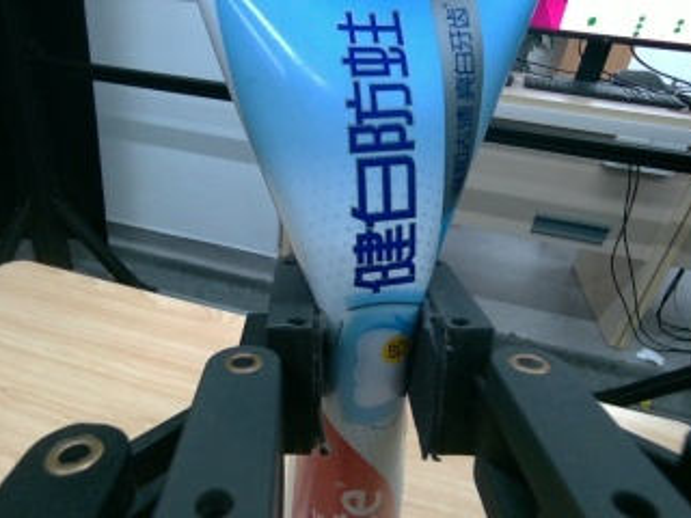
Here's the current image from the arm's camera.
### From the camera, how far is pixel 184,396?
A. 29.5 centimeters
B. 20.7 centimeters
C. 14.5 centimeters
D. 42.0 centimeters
D

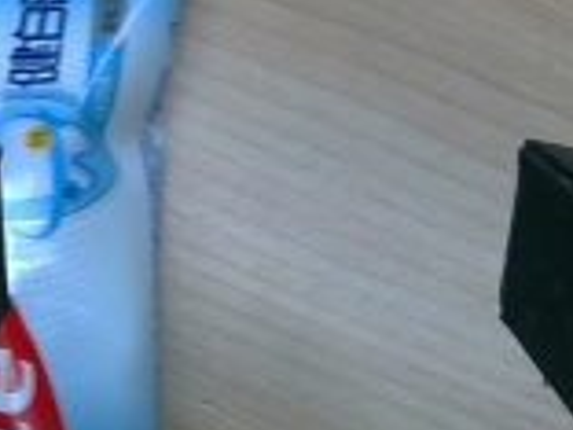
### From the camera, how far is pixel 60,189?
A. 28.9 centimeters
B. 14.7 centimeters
B

